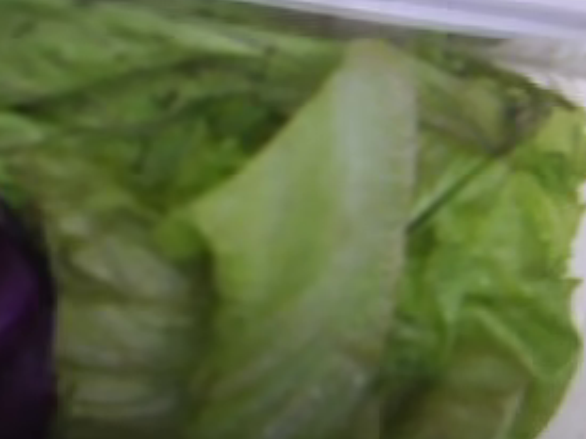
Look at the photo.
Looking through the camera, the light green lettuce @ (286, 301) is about 4 inches away.
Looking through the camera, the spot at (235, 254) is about 4 inches away.
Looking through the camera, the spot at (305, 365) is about 4 inches away.
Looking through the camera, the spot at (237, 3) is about 4 inches away.
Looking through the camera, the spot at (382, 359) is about 5 inches away.
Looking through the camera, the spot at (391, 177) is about 4 inches away.
